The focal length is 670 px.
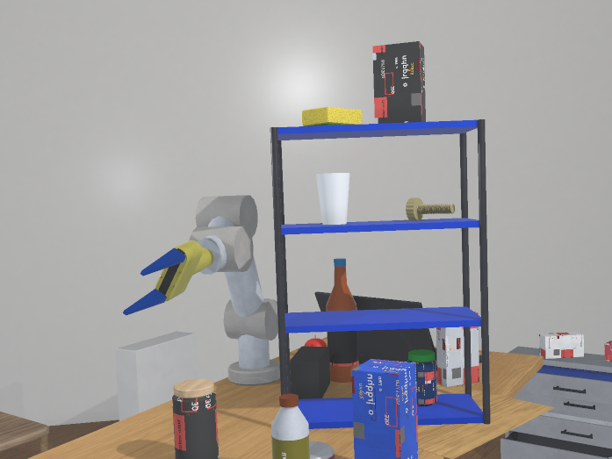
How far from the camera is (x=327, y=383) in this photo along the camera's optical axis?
159.0 centimetres

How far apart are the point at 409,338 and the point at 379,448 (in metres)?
0.633

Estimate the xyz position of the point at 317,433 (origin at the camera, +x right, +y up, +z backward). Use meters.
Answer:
(0.022, -0.397, -1.300)

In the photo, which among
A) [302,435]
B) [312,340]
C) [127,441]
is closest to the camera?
[302,435]

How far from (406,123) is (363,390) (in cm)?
52.8

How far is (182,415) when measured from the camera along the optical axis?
3.723 feet

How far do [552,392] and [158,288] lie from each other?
1.952 metres

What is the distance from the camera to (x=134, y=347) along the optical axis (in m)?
2.806

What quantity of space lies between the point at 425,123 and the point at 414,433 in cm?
57.8

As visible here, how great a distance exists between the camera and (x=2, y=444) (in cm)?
235.5

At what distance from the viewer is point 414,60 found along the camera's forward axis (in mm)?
1323

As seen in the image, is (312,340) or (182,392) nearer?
(182,392)

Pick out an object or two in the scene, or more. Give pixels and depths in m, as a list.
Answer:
- sponge (331,117): 1.308 m
- bolt (420,209): 1.379 m
- jar (425,376): 1.386 m
- cup (334,197): 1.349 m

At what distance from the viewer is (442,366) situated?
158.0cm

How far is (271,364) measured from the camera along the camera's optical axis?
5.586ft

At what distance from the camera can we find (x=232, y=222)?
4.979 ft

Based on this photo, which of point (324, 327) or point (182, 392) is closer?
point (182, 392)

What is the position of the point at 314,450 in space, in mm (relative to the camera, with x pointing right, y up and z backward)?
(15, -371, -1121)
